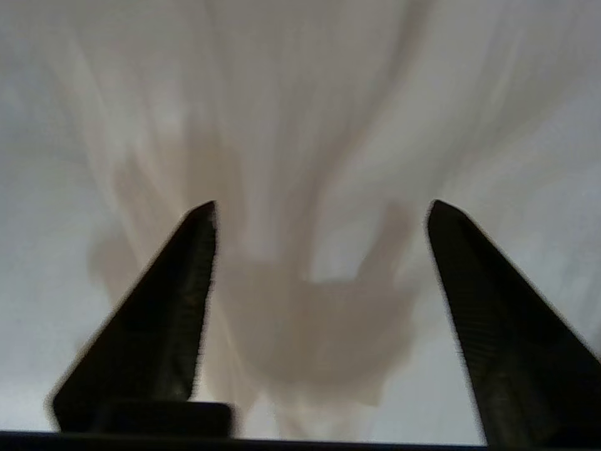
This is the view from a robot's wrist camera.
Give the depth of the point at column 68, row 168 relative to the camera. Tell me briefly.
The distance between the lens and the point at column 68, row 168 is 30.2 cm.
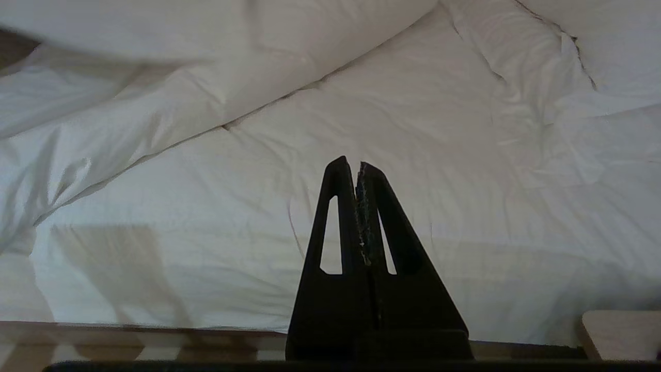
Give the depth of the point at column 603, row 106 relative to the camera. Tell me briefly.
The distance between the lens and the point at column 603, row 106 is 42.2 cm.
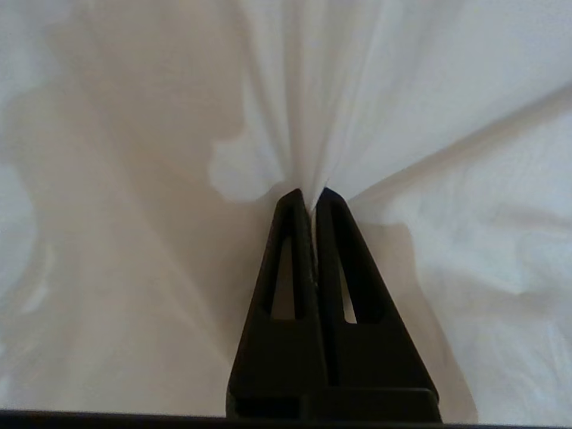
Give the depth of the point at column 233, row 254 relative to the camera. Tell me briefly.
The distance between the lens and the point at column 233, row 254 is 14.8 cm.
